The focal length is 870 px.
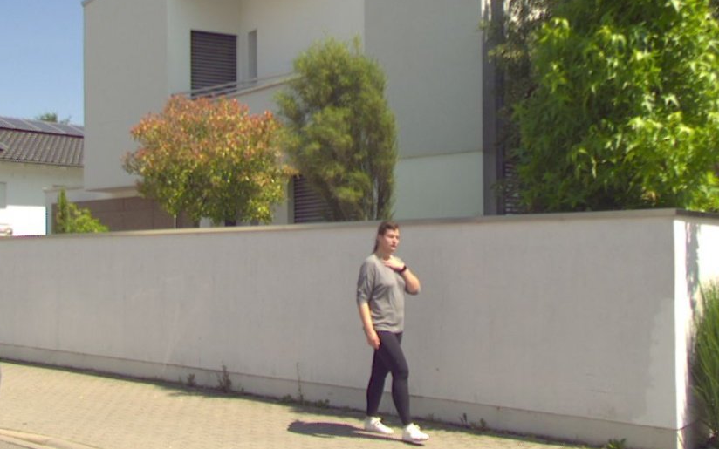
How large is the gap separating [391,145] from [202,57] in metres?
9.44

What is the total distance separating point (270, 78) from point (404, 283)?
973 centimetres

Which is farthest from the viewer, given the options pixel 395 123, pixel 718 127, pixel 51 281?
pixel 51 281

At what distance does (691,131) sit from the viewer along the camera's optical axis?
6.81m

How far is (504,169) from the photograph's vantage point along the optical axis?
485 inches

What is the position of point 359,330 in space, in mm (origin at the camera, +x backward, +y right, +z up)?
(-7186, -12, -852)

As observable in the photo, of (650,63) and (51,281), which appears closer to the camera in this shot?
(650,63)

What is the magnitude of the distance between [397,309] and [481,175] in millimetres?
5422

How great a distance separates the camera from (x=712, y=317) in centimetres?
696

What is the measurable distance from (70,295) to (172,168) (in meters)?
2.13

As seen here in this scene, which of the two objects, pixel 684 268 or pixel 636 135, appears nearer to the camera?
pixel 684 268

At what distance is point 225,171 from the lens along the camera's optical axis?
11.8m

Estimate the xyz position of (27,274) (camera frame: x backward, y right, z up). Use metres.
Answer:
(-11.88, -4.70, -0.69)

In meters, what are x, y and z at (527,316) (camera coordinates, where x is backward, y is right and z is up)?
(-7.24, 1.34, -0.73)

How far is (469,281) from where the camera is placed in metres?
7.56

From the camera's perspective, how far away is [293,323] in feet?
28.8

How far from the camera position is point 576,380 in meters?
6.92

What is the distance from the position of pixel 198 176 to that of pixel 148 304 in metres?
2.20

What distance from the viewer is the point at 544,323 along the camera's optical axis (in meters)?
7.14

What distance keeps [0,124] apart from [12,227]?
6280 mm

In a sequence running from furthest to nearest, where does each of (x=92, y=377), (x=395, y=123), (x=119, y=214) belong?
1. (x=119, y=214)
2. (x=92, y=377)
3. (x=395, y=123)

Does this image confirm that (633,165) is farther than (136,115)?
No

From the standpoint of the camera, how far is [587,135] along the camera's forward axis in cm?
727
